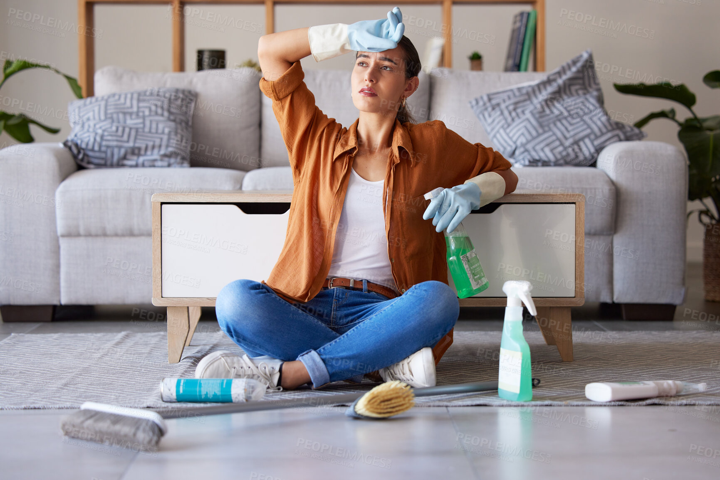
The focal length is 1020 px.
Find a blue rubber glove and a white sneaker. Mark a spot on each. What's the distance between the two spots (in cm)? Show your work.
Blue rubber glove: at (453, 206), depth ≈ 234.2 cm
White sneaker: at (240, 368), depth ≈ 223.4 cm
Offset in the image plane ≈ 59.9 cm
Depth offset = 234.2 - 223.4 = 10.8 cm
Straight-line distance = sqrt(offset in the image plane^2 + depth offset^2) = sqrt(59.9^2 + 10.8^2) = 60.9 cm
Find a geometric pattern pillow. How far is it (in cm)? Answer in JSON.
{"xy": [553, 117], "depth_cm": 348.6}
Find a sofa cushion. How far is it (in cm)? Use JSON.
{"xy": [127, 197], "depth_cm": 314.2}
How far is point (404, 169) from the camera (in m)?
2.390
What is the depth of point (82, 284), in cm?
316.5
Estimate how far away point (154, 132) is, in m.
3.475
